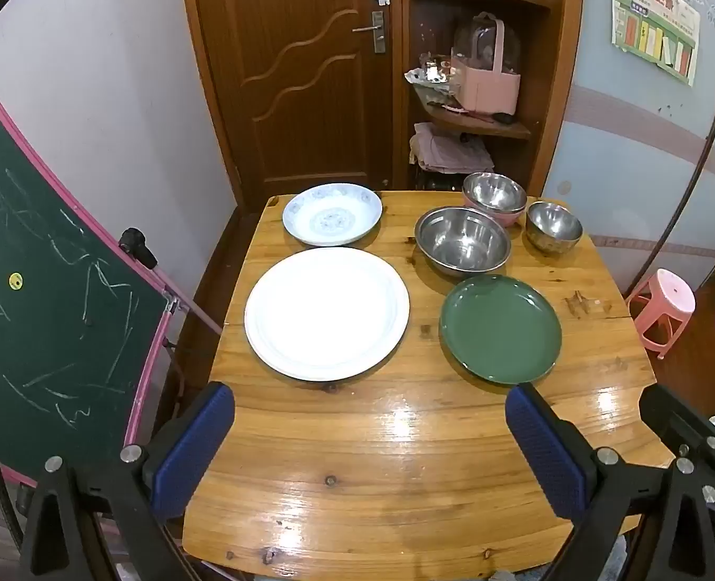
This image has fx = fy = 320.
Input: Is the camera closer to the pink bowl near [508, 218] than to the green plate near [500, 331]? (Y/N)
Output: N
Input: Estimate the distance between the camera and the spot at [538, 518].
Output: approx. 0.25 metres
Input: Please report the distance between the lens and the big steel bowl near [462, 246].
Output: approx. 0.51 metres
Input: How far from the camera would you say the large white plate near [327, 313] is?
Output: approx. 0.46 metres
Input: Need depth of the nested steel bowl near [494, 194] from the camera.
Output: approx. 0.55 metres
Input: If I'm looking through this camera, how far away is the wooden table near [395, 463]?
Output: approx. 0.32 metres
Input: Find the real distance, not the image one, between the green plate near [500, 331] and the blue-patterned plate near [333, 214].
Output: approx. 0.36 metres
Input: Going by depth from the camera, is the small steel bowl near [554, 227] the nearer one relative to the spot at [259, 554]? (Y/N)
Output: N
